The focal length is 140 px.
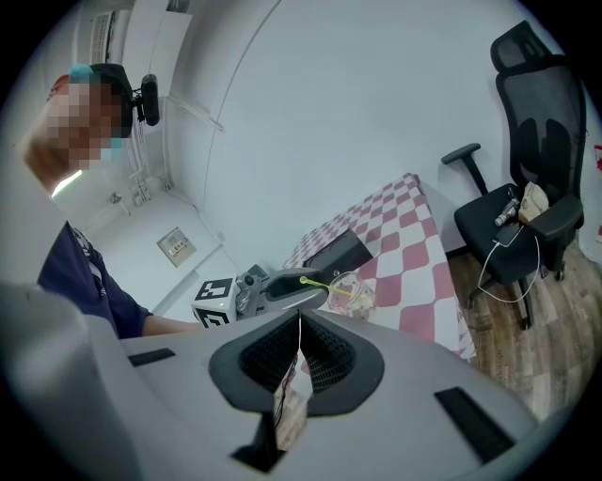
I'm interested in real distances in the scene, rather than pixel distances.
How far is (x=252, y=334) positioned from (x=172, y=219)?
2.940 meters

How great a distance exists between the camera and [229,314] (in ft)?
0.503

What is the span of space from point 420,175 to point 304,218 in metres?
0.913

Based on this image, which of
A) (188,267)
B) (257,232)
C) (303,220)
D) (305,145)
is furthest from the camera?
(188,267)

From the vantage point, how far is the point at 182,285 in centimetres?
181.1

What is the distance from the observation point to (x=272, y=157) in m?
1.005

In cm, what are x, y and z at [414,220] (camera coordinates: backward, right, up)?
(-37.7, 35.9, 5.8)

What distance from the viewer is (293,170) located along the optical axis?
1002 mm

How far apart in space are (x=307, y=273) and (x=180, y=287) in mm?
2554

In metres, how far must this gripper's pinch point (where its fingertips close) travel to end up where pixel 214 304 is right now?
0.118

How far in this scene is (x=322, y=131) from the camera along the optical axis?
74.0 centimetres

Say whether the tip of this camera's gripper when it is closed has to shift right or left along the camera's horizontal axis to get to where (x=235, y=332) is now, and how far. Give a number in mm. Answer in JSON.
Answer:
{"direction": "left", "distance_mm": 33}

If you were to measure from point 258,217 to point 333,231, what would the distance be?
964mm

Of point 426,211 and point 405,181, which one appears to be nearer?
point 426,211

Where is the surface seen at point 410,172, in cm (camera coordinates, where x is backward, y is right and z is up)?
(-64.6, 62.3, 37.7)

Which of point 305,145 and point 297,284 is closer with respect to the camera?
point 297,284

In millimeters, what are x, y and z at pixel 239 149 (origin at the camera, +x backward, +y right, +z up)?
(-1085, -544, 791)

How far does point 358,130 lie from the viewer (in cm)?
64.9

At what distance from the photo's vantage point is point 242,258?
240.8 centimetres

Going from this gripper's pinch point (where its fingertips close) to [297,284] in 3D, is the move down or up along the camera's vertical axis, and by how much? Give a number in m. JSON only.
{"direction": "down", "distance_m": 0.024}

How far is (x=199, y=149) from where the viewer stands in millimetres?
1296

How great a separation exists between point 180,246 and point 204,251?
42.5 cm

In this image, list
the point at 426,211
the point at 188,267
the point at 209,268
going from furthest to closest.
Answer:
the point at 209,268
the point at 188,267
the point at 426,211

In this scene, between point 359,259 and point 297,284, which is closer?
point 297,284

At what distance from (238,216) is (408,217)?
1739mm

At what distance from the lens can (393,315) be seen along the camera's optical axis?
229 mm

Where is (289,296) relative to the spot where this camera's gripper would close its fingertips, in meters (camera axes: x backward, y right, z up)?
(-0.077, -0.008, -0.025)
